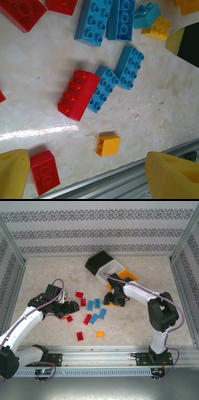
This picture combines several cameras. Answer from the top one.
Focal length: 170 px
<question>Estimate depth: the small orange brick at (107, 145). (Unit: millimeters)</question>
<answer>About 285 millimeters.</answer>
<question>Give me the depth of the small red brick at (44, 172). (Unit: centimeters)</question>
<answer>About 21.9 centimeters.</answer>
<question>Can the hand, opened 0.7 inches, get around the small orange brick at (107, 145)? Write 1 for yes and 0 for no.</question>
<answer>0</answer>
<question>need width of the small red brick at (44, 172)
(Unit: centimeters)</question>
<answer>About 3.2 centimeters.</answer>
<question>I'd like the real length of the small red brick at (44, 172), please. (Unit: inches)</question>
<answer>About 2.0 inches.</answer>
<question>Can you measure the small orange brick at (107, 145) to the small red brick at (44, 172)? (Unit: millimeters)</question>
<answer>About 113 millimeters.</answer>
